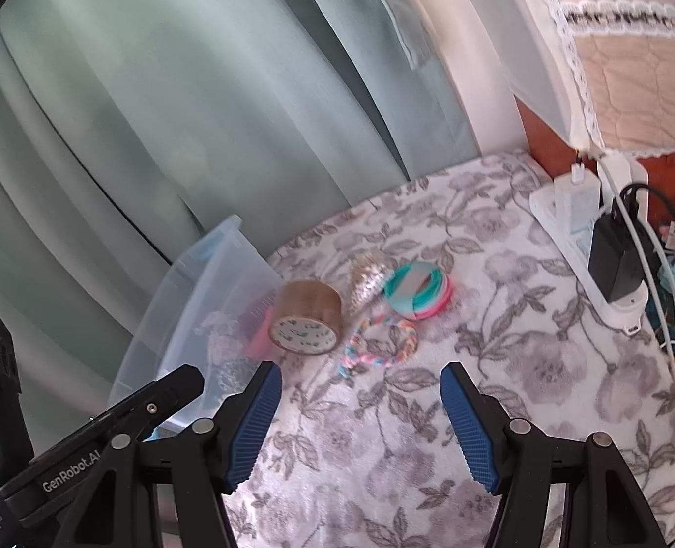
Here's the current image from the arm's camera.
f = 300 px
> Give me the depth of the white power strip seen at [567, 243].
0.226 m
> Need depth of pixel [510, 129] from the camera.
0.385 m
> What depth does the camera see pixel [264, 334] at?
0.397 m
